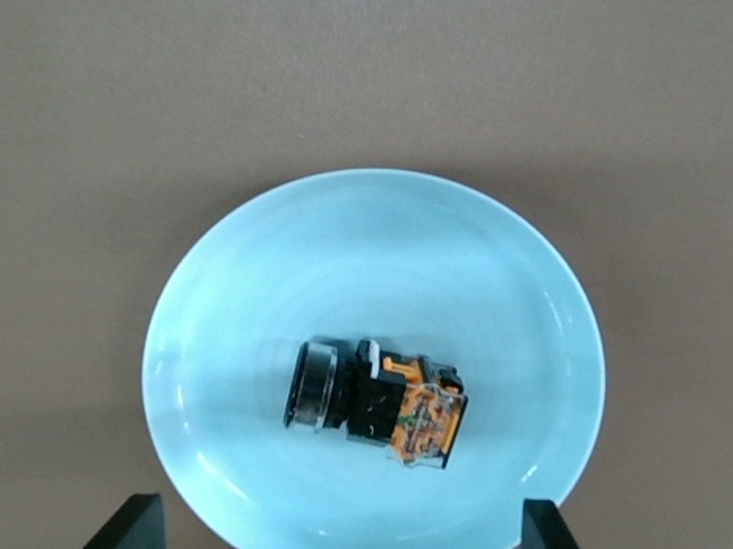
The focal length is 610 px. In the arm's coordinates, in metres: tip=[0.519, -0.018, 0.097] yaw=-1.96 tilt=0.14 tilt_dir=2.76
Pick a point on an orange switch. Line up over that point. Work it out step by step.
Orange switch: pixel (382, 403)
Going straight down, the gripper lands at: (357, 400)
Error right in the image ~ 0.009 m
Error up in the image ~ -0.001 m
Image right, in the arm's axes = (cos(yaw), sin(yaw)) = (cos(-1.96), sin(-1.96)) = (-0.379, -0.925)
Image up, in the arm's axes = (-sin(yaw), cos(yaw)) = (0.925, -0.379)
Move = error right * image right + error up * image up = 0.009 * (-0.379, -0.925) + (-0.001) * (0.925, -0.379) = (-0.004, -0.008) m
New position = tip + move = (0.519, -0.018) + (-0.004, -0.008) = (0.515, -0.026) m
Distance to move = sqrt((-0.004)**2 + (-0.008)**2) = 0.009 m
Lined up already (within 0.02 m)? 0.009 < 0.02, so yes
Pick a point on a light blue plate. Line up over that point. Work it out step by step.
Light blue plate: pixel (243, 321)
Going straight down, the gripper lands at: (357, 400)
Error right in the image ~ -0.048 m
Error up in the image ~ 0.024 m
Image right, in the arm's axes = (cos(yaw), sin(yaw)) = (cos(-1.96), sin(-1.96)) = (-0.379, -0.925)
Image up, in the arm's axes = (-sin(yaw), cos(yaw)) = (0.925, -0.379)
Move = error right * image right + error up * image up = -0.048 * (-0.379, -0.925) + 0.024 * (0.925, -0.379) = (0.040, 0.035) m
New position = tip + move = (0.519, -0.018) + (0.040, 0.035) = (0.559, 0.017) m
Distance to move = sqrt(0.040**2 + 0.035**2) = 0.053 m
Lined up already (within 0.02 m)? 0.053 >= 0.02, so no
